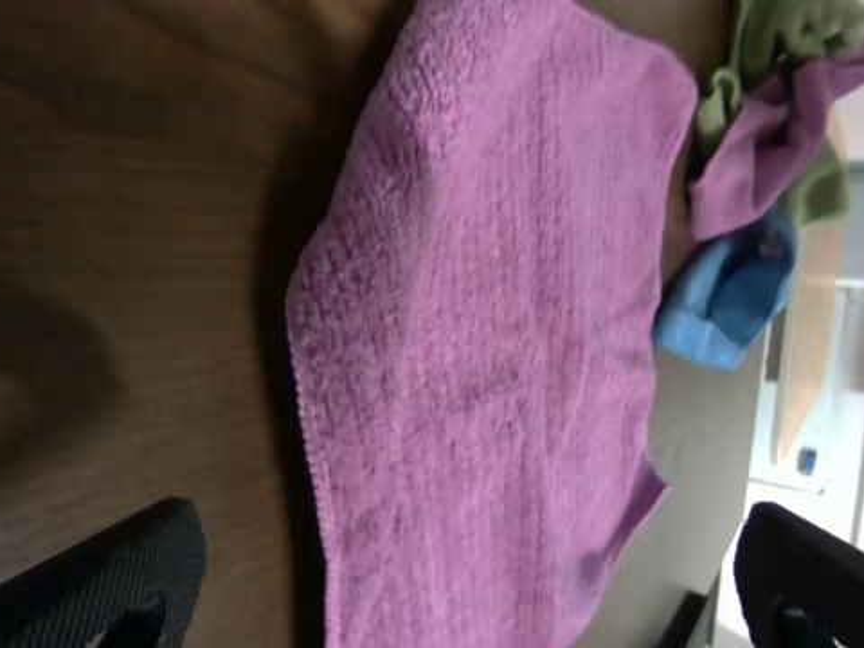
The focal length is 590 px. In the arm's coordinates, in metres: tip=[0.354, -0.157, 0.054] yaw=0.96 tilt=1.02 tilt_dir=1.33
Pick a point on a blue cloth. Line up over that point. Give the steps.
Blue cloth: pixel (731, 294)
Spot straight below the gripper: (215, 448)
Offset right in the image ~ 0.434 m
Offset up in the image ~ 0.005 m
Image right, in the arm's axes = (cos(yaw), sin(yaw)) = (cos(0.96), sin(0.96)) = (0.574, 0.819)
Image up, in the arm's axes = (-sin(yaw), cos(yaw)) = (-0.819, 0.574)
Move = offset right * image right + offset up * image up = 0.434 * (0.574, 0.819) + 0.005 * (-0.819, 0.574) = (0.245, 0.358) m
New position = tip + move = (0.354, -0.157) + (0.245, 0.358) = (0.599, 0.201) m
Length of the move = sqrt(0.245**2 + 0.358**2) = 0.434 m
Lined up before moving (within 0.02 m)? 0.434 >= 0.02, so no
